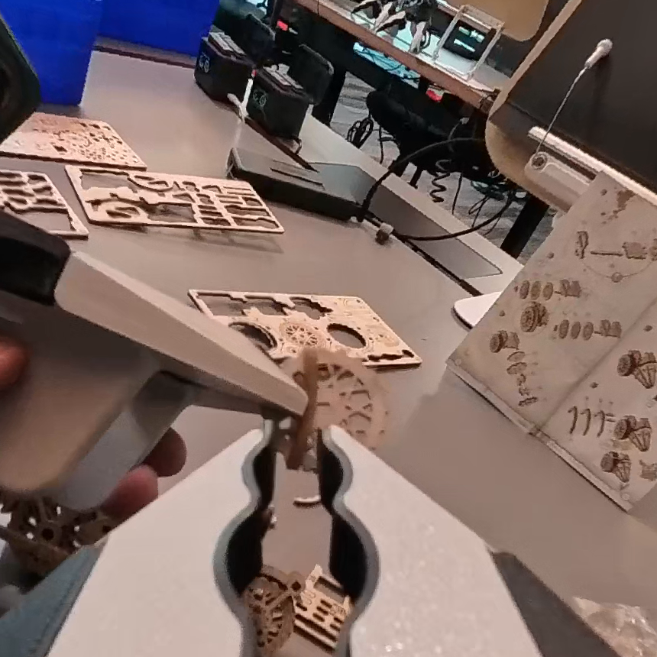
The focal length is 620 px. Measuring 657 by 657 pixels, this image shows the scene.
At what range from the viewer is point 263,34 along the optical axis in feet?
2.937

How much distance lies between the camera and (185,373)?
0.155m

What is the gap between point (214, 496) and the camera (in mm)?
100

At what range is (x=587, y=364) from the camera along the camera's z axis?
1.516 ft

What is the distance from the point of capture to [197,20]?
1014 mm

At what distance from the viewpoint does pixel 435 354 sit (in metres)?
0.521

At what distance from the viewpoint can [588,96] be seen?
0.535 m
